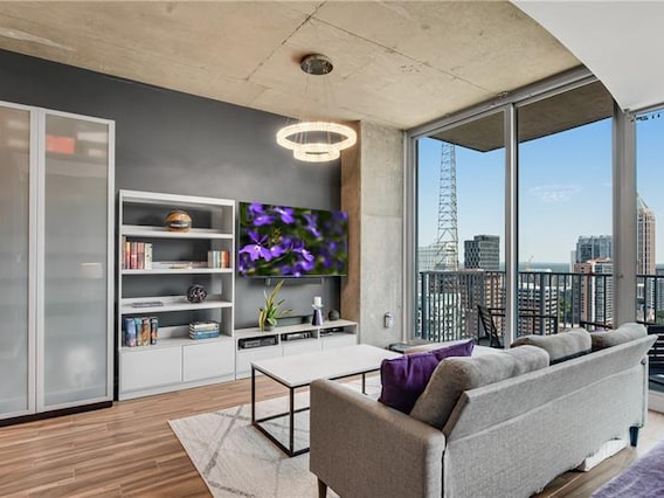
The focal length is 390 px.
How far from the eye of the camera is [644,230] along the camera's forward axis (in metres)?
3.39

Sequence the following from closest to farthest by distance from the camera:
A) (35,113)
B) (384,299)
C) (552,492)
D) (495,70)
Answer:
(552,492) < (35,113) < (495,70) < (384,299)

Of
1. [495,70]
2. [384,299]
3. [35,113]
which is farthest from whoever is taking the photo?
[384,299]

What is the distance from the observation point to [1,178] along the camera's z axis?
298 cm

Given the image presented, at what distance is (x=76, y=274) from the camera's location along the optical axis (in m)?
3.24

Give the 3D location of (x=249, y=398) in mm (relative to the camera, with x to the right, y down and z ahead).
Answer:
(-751, 1356, 3552)

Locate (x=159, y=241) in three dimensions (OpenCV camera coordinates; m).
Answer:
(-1.77, -0.08, 4.01)

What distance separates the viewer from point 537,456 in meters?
1.86

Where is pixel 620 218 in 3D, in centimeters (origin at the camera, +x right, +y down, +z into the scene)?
(254, -27, 347)

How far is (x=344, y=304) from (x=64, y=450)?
131 inches

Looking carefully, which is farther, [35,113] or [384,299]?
[384,299]

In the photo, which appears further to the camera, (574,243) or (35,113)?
(574,243)

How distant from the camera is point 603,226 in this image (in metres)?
3.61

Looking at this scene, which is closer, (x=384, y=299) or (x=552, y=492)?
(x=552, y=492)

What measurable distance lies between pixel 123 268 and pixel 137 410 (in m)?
1.25

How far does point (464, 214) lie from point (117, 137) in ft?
12.9

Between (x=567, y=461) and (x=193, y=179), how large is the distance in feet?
13.0

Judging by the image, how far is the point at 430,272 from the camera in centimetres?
540

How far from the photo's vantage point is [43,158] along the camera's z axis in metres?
3.11

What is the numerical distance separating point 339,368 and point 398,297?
110 inches

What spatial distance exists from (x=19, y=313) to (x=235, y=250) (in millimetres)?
1963

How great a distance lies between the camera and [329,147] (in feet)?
11.2

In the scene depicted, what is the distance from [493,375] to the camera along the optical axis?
1.62 m
